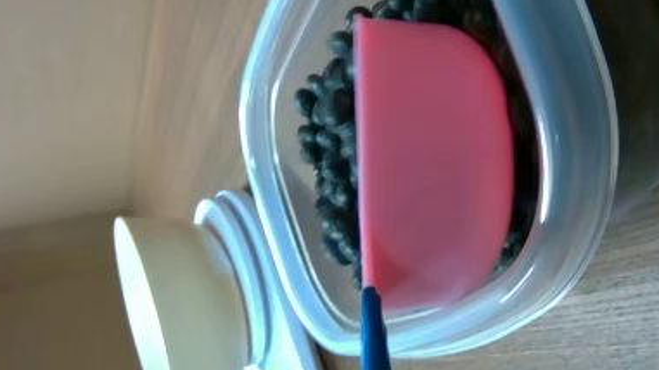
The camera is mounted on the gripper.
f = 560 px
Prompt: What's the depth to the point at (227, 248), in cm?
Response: 43.2 centimeters

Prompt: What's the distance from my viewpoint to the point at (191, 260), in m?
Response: 0.401 meters

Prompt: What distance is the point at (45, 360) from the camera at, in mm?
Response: 1088 millimeters

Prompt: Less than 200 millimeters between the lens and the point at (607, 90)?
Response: Yes

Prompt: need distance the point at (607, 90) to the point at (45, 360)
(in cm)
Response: 120.0 centimeters

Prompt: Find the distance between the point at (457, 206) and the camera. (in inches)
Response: 4.6 inches

